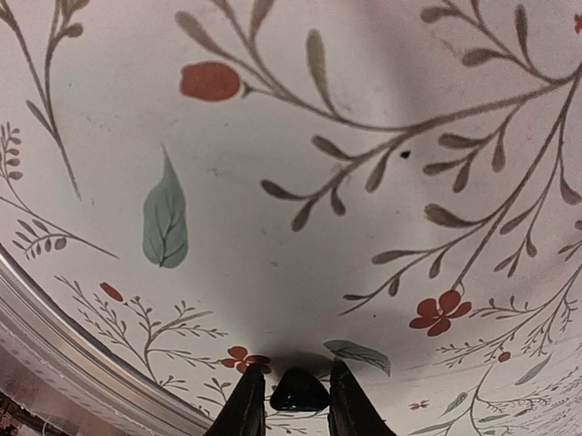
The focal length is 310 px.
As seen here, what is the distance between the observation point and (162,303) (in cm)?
8.1

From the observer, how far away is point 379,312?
75 millimetres

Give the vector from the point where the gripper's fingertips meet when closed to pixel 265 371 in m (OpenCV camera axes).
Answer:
(-0.011, 0.002, 0.005)

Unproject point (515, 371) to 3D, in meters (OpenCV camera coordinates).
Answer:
(0.094, 0.065, 0.096)

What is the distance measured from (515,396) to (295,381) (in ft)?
0.403

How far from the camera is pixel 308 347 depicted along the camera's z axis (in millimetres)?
86

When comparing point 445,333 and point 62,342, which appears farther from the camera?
point 62,342

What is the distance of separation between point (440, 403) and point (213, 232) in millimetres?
125

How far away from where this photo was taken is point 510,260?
6.3 cm

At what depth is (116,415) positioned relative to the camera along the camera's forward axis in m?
0.167

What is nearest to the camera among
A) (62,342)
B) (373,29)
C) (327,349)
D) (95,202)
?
(373,29)

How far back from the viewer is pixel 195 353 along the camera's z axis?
0.313 ft

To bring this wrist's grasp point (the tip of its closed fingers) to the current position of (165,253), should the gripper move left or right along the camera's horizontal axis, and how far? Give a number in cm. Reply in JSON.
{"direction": "left", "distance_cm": 3.2}

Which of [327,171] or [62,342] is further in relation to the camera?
[62,342]

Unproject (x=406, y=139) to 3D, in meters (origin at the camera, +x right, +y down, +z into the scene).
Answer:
(0.020, -0.013, 0.050)

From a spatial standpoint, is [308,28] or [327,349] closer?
[308,28]

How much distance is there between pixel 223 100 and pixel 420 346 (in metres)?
0.086

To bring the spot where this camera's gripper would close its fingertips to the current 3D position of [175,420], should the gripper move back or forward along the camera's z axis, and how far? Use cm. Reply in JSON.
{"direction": "forward", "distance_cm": 5.5}

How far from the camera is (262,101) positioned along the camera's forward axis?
4.8cm

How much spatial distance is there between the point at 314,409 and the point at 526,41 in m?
0.113

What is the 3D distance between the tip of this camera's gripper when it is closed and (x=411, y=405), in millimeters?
62

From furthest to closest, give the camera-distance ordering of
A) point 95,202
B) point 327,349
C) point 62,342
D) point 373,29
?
point 62,342 > point 327,349 > point 95,202 > point 373,29

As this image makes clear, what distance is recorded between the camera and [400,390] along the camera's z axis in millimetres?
102

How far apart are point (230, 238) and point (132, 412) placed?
0.588ft

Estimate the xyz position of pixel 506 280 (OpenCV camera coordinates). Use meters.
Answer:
(0.056, 0.017, 0.067)

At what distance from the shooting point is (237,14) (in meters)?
0.040

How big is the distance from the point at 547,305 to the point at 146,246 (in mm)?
118
